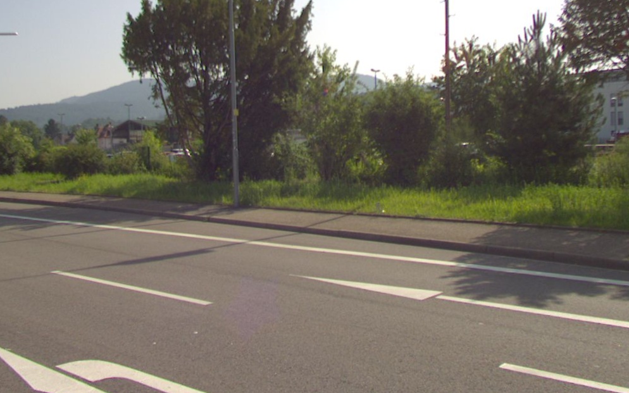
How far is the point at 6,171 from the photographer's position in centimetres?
3258

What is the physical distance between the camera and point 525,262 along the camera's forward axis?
348 inches

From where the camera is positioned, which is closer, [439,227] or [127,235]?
[439,227]

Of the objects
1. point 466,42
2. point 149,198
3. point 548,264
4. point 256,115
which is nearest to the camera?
point 548,264

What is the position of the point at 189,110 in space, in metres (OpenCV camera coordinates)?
(-4.42, -2.96, 21.85)

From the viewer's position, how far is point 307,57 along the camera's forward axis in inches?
837

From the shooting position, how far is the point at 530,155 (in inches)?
647

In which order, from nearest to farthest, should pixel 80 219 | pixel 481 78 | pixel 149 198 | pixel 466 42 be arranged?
pixel 80 219, pixel 149 198, pixel 481 78, pixel 466 42

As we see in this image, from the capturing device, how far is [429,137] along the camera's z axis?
56.7ft

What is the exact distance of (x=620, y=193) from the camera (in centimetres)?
1294

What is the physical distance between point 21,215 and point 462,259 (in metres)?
13.1

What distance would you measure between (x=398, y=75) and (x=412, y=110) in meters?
1.30

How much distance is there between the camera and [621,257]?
862 cm

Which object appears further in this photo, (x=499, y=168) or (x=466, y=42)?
(x=466, y=42)

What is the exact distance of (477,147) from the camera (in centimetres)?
1656

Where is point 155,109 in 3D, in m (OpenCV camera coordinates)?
(-5.70, -3.01, 22.19)

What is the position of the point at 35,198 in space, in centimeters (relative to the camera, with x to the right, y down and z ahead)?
(-1011, 7, 2226)

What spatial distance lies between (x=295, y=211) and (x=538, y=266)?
6957 millimetres

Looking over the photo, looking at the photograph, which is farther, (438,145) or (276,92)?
(276,92)

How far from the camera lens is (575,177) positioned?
51.9 feet

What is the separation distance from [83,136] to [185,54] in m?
28.7

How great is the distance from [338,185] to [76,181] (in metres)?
15.0

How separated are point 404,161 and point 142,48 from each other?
32.5 ft
